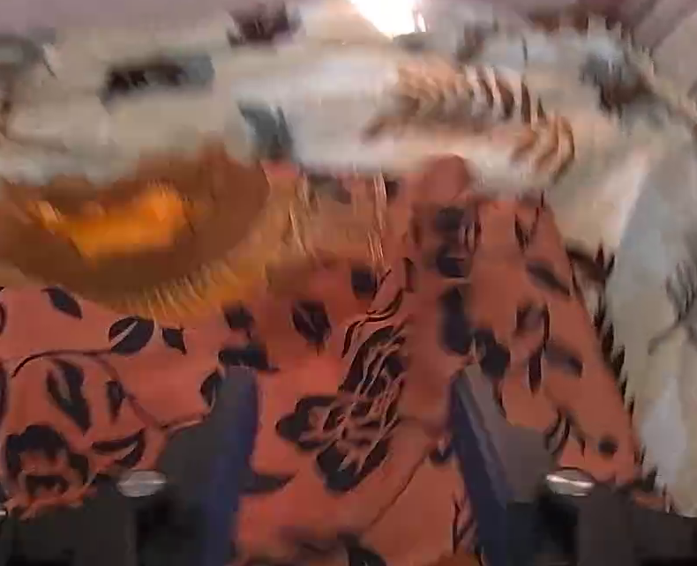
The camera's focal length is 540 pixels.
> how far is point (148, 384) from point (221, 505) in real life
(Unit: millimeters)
156
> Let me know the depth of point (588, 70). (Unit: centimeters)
45.3
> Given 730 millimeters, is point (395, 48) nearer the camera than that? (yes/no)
yes
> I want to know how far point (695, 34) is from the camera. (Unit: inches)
17.4
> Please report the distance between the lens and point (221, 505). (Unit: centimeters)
7.7
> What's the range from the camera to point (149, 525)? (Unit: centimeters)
6.9
